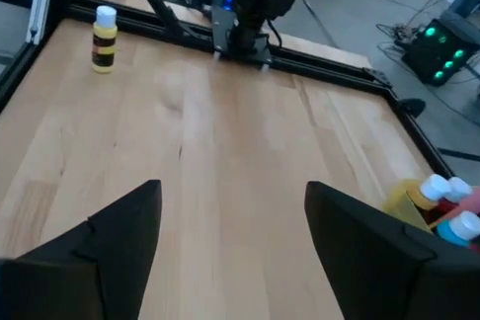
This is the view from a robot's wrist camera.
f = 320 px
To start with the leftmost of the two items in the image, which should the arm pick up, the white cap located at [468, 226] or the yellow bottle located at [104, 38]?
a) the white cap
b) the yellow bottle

b

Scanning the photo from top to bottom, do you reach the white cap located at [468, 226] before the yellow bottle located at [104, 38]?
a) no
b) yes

a

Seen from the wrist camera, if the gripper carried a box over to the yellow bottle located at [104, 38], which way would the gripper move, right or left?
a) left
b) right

a

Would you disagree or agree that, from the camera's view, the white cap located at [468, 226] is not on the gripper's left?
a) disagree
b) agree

b

